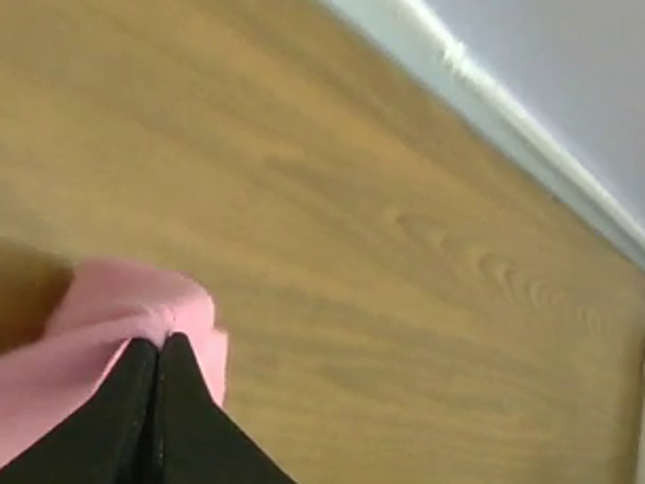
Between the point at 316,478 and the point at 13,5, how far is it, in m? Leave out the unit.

0.214

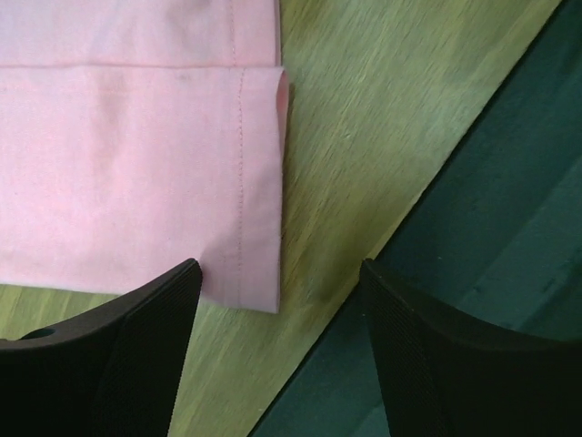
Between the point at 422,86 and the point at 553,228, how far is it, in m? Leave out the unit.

0.076

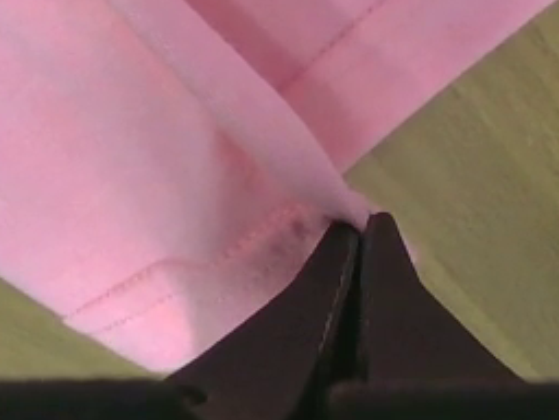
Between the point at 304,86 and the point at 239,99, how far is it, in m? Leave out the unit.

0.014

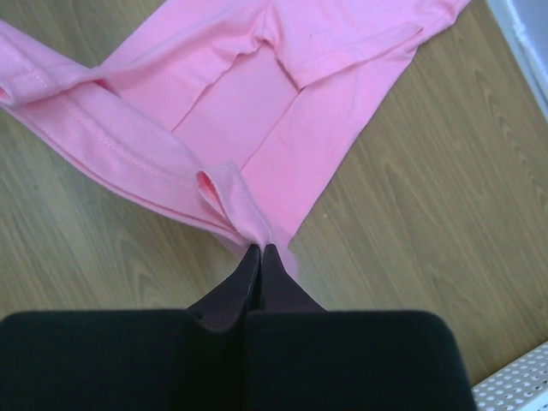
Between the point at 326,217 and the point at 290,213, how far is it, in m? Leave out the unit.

0.039

